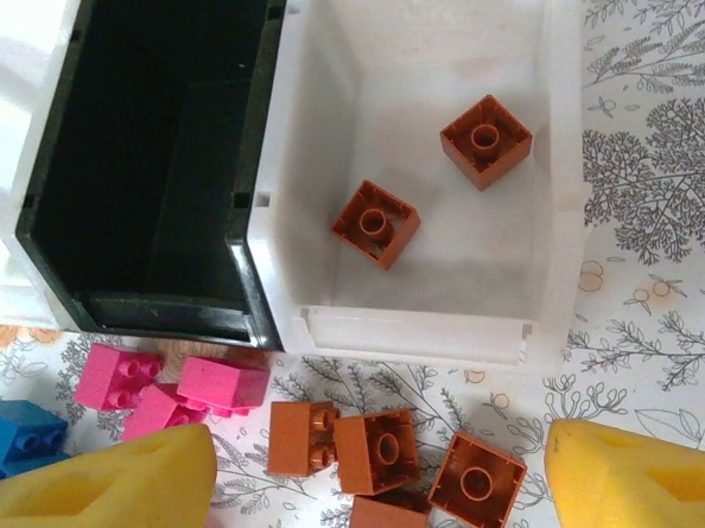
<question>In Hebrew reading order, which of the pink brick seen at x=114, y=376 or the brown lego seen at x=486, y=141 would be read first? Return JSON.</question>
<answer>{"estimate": "the brown lego"}</answer>
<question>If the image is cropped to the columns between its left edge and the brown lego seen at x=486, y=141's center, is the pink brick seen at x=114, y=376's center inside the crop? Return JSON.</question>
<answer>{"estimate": "yes"}</answer>
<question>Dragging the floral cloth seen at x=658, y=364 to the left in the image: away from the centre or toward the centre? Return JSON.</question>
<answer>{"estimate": "toward the centre"}</answer>
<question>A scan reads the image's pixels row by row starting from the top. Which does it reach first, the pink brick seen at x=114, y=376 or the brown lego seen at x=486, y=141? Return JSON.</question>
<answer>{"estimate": "the brown lego"}</answer>
